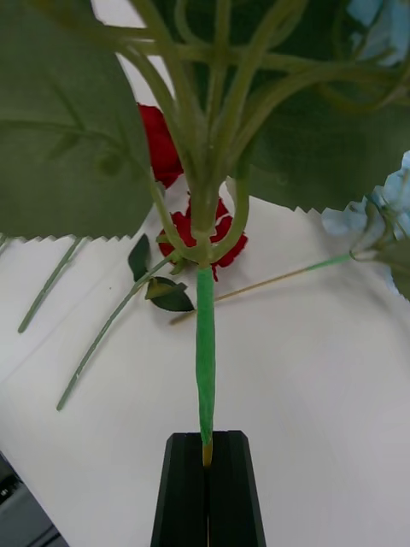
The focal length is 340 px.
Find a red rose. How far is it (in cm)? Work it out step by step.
Location: (166, 164)
Endpoints: (146, 106), (172, 183)
Size in pixels = √((172 − 146)² + (183 − 106)²) = 81 px
Real size ≈ 8.1 cm
Distance from the camera = focal length × real size / size in pixels = 340 × 8.1 / 81 = 34.0 cm
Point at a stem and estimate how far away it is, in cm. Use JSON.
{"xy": [66, 259], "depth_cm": 40.9}
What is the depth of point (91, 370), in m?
0.393
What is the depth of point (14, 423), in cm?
40.8
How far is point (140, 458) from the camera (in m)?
0.373
